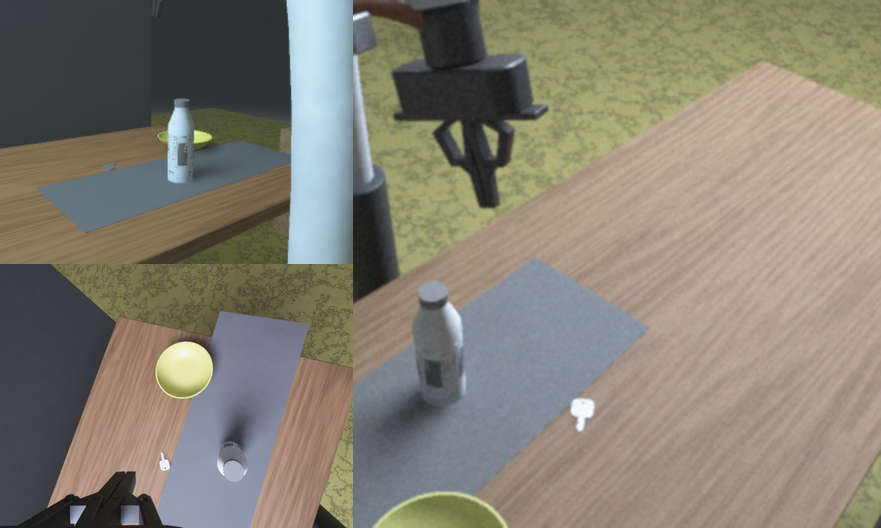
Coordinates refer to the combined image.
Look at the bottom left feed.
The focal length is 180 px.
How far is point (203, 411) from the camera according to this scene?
454 millimetres

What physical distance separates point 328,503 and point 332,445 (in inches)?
42.64

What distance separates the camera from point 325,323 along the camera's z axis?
1225 millimetres

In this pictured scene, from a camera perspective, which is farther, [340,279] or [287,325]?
[340,279]

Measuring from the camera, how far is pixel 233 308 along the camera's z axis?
140.7 cm

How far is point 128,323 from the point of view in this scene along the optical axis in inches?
21.62

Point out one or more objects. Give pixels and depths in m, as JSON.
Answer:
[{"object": "key", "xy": [164, 463], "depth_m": 0.460}, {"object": "bowl", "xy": [183, 370], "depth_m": 0.477}, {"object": "bottle", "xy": [232, 465], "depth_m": 0.269}]

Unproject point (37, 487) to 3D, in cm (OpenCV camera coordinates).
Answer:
(-44.1, 29.2, 57.5)

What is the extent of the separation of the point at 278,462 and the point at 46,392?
0.62 meters

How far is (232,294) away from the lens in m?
1.42

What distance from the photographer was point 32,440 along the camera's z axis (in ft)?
1.67

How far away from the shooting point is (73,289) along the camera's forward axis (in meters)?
0.48

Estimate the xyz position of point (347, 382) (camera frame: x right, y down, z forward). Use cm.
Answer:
(36.2, -2.9, 38.2)

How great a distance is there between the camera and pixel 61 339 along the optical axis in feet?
1.62

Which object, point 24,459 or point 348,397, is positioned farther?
point 24,459

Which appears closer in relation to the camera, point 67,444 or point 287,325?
point 287,325

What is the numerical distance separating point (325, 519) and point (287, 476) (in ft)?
1.36

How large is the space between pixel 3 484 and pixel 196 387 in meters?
0.56
